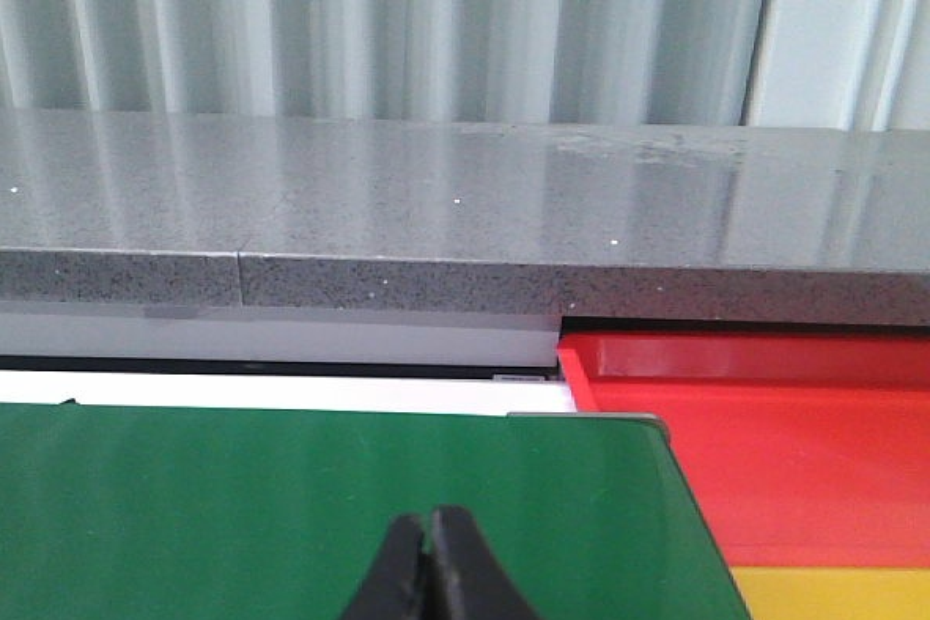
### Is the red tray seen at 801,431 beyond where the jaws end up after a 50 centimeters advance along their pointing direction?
No.

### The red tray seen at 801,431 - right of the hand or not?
Yes.

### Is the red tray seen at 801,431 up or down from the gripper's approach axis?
Down.

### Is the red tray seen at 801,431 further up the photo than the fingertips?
Yes.

